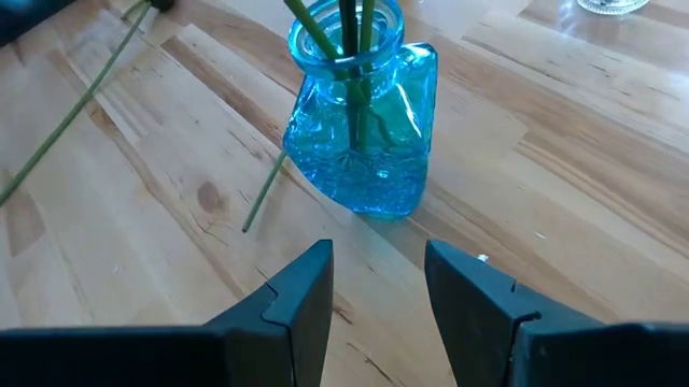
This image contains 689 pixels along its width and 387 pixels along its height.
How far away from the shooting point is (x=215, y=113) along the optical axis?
31.8 centimetres

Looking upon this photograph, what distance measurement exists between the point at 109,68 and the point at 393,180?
379mm

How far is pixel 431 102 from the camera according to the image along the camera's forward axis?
0.169 m

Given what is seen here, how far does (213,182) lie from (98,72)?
242 mm

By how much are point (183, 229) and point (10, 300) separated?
14.4 centimetres

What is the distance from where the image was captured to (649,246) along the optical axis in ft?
0.639

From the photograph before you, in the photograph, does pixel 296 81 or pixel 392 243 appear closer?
pixel 392 243

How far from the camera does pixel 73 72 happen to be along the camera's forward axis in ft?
1.315

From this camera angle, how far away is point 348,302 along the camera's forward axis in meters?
0.213

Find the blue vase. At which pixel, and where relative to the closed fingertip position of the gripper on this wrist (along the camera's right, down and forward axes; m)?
(361, 119), offset (-0.006, -0.051, 0.044)

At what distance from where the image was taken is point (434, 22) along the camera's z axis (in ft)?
1.042

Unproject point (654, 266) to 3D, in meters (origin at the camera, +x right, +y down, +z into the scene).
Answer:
(0.166, 0.039, 0.190)

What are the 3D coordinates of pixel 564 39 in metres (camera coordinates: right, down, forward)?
(0.171, -0.124, 0.277)

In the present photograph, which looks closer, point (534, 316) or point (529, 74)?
point (534, 316)

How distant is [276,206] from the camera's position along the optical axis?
0.842 ft

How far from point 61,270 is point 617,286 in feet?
1.238

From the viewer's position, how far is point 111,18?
1.452 feet

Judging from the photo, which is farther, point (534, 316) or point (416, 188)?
point (416, 188)
